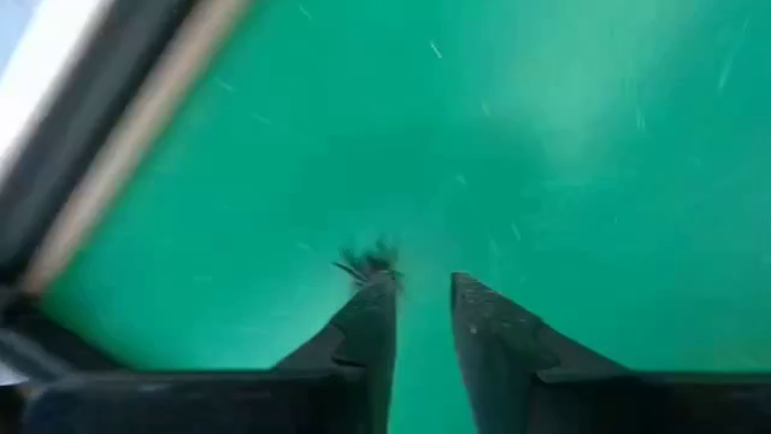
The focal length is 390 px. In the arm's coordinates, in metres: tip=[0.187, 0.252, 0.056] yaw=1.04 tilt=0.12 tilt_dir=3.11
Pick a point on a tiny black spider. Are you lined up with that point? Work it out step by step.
Tiny black spider: at (368, 262)
Going straight down, the gripper lands at: (421, 232)
Error right in the image ≈ -0.023 m
Error up in the image ≈ -0.015 m
Image right, in the arm's axes = (cos(yaw), sin(yaw)) = (cos(1.04), sin(1.04)) = (0.506, 0.862)
Image up, in the arm's axes = (-sin(yaw), cos(yaw)) = (-0.862, 0.506)
Move = error right × image right + error up × image up = -0.023 × (0.506, 0.862) + (-0.015) × (-0.862, 0.506) = (0.001, -0.027) m
New position = tip + move = (0.187, 0.252) + (0.001, -0.027) = (0.188, 0.225) m
Distance to move = √(0.001² + (-0.027)²) = 0.027 m
Lined up (within 0.02 m)? 0.027 ≥ 0.02, so no
